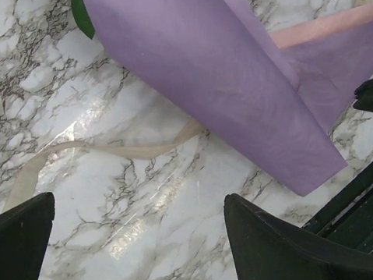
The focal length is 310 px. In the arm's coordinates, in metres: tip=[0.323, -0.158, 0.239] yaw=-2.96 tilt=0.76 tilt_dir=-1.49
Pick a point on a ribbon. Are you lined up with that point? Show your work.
Ribbon: at (118, 151)
Where the gripper would land, going straight down: (129, 155)
Error right in the picture ~ -0.013 m
Error up in the picture ~ 0.005 m
Picture right, in the arm's axes = (cos(yaw), sin(yaw)) = (cos(-2.96), sin(-2.96)) = (-0.984, -0.181)
Picture up, in the arm's axes = (-sin(yaw), cos(yaw)) = (0.181, -0.984)
Move = error right * picture right + error up * picture up = -0.013 * (-0.984, -0.181) + 0.005 * (0.181, -0.984) = (0.014, -0.003) m
Target = tip + move = (0.323, -0.158) + (0.014, -0.003) = (0.337, -0.161) m
Length of the move = sqrt(0.014**2 + (-0.003)**2) = 0.014 m
Lined up (within 0.02 m)? 0.014 < 0.02, so yes
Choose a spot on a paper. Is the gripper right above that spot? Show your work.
Paper: at (227, 72)
Where the gripper would land, going straight down: (129, 155)
Error right in the picture ~ 0.093 m
Error up in the picture ~ 0.087 m
Picture right, in the arm's axes = (cos(yaw), sin(yaw)) = (cos(-2.96), sin(-2.96)) = (-0.984, -0.181)
Picture up, in the arm's axes = (-sin(yaw), cos(yaw)) = (0.181, -0.984)
Move = error right * picture right + error up * picture up = 0.093 * (-0.984, -0.181) + 0.087 * (0.181, -0.984) = (-0.076, -0.102) m
Target = tip + move = (0.323, -0.158) + (-0.076, -0.102) = (0.247, -0.260) m
Length of the move = sqrt((-0.076)**2 + (-0.102)**2) = 0.127 m
Lined up (within 0.02 m)? 0.127 >= 0.02, so no
